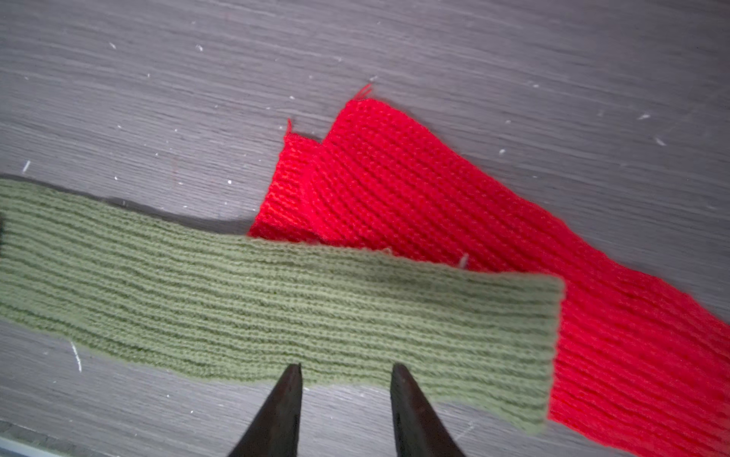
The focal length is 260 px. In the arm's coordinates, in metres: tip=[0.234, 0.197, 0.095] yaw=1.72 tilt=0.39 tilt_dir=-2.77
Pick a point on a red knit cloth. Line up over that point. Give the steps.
Red knit cloth: at (394, 178)
Going straight down, the gripper lands at: (368, 298)
Offset right in the image ~ 0.016 m
Offset up in the image ~ 0.074 m
Image right, in the arm's axes = (cos(yaw), sin(yaw)) = (cos(1.72), sin(1.72)) = (-0.149, 0.989)
Image up, in the arm's axes = (-sin(yaw), cos(yaw)) = (-0.989, -0.149)
Move = offset right * image right + offset up * image up = 0.016 * (-0.149, 0.989) + 0.074 * (-0.989, -0.149) = (-0.076, 0.005) m
Target = tip + move = (0.234, 0.197) + (-0.076, 0.005) = (0.158, 0.202) m
Distance to move = sqrt((-0.076)**2 + 0.005**2) = 0.076 m
Lined up before moving (within 0.02 m)? 0.076 >= 0.02, so no
